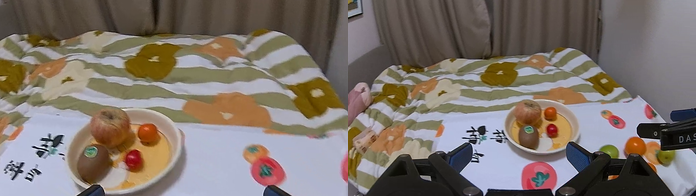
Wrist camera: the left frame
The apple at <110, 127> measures 69 mm across.
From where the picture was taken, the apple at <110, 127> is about 390 mm away.
